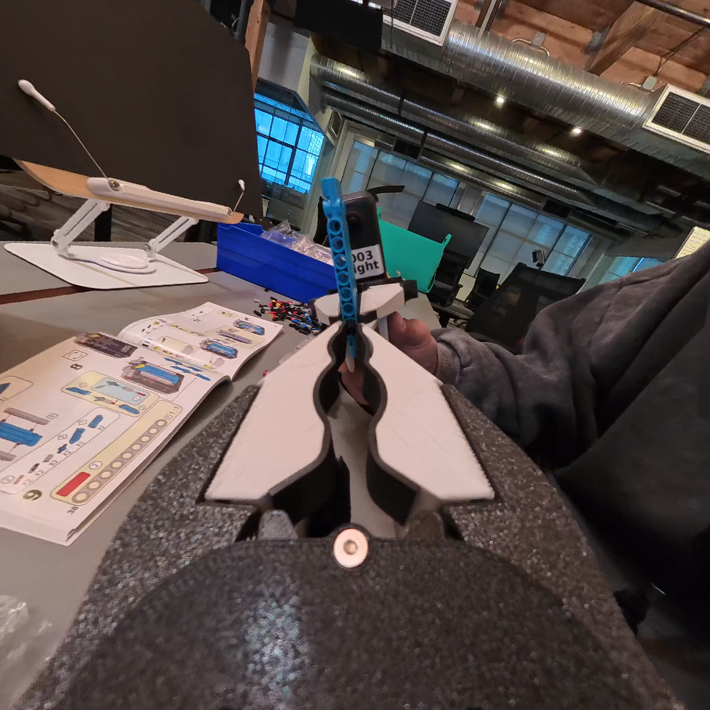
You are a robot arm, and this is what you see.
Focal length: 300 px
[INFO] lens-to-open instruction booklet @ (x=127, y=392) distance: 239 mm
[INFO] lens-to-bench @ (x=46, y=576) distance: 139 mm
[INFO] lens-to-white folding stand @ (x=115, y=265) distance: 465 mm
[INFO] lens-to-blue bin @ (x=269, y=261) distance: 640 mm
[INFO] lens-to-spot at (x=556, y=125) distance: 4266 mm
